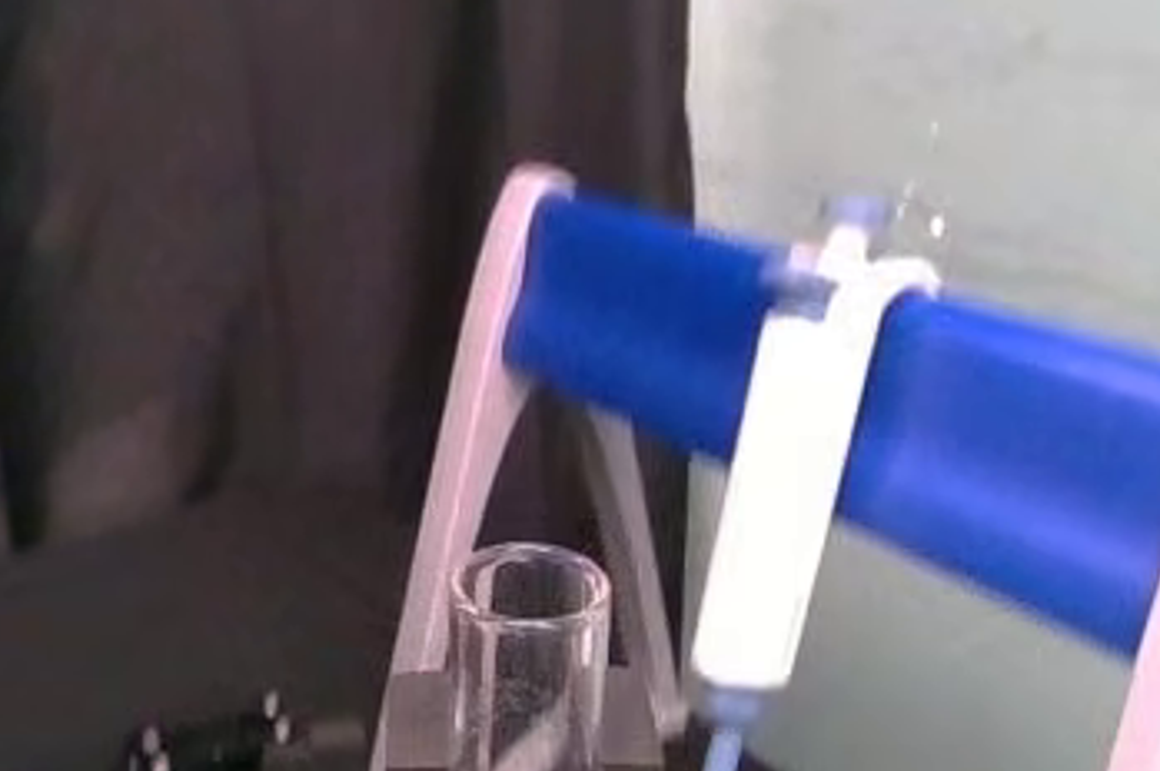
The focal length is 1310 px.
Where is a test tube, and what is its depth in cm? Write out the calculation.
Position in the image: (533, 603)
Edge pixels: (453, 762), (596, 762)
Size in pixels = 596 - 453 = 143 px
Physical size ~ 1.6 cm
Distance from the camera = focal length * physical size / size in pixels = 1310 * 1.6 / 143 = 14.7 cm
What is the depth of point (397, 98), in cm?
85.5
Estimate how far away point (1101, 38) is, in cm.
70.8
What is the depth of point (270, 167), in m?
0.833
